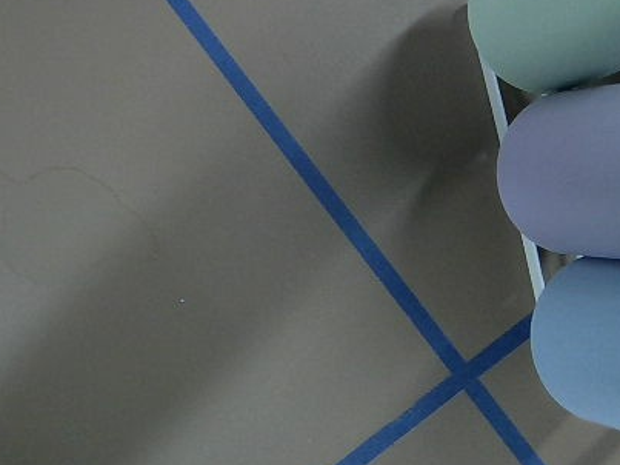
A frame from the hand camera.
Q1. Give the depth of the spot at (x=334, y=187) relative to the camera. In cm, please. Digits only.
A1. 39.3

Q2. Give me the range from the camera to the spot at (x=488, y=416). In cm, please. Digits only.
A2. 39.6

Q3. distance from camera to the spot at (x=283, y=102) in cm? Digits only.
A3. 39.2

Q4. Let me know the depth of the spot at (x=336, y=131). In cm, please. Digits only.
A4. 39.3

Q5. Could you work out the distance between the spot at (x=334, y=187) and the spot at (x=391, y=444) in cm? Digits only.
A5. 14.2

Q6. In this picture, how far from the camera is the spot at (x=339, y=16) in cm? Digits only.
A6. 39.4

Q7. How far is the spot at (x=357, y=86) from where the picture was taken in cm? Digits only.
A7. 39.4

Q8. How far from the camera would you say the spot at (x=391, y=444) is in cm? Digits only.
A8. 39.3

